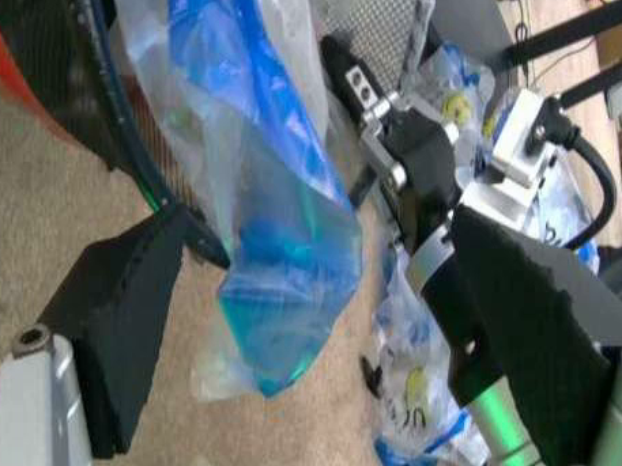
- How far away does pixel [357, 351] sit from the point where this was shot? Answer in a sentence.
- Pixel [357, 351] appears at a camera distance of 79.7 centimeters.
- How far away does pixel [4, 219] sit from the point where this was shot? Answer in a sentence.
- Pixel [4, 219] appears at a camera distance of 38.2 centimeters.
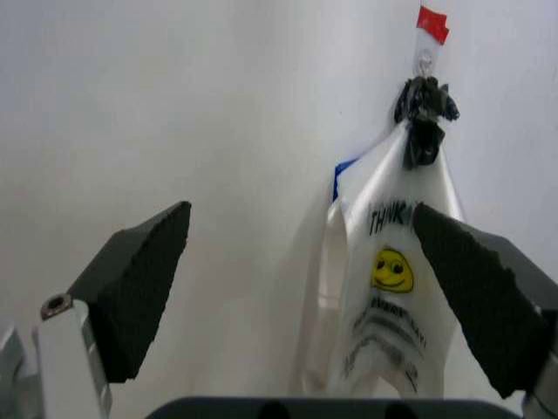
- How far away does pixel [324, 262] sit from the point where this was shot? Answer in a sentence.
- Pixel [324, 262] appears at a camera distance of 44.5 centimeters.
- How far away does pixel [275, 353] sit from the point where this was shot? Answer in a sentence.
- Pixel [275, 353] appears at a camera distance of 52.3 centimeters.
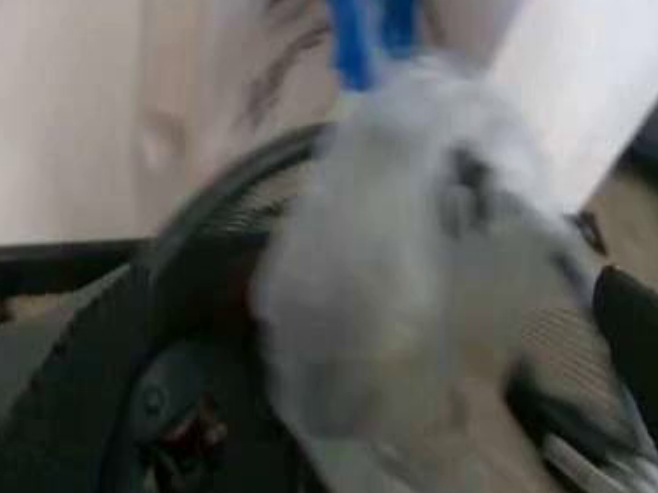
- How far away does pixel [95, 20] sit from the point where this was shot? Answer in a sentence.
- Pixel [95, 20] appears at a camera distance of 38.5 centimeters.
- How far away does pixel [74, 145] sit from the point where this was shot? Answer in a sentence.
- Pixel [74, 145] appears at a camera distance of 43.5 centimeters.
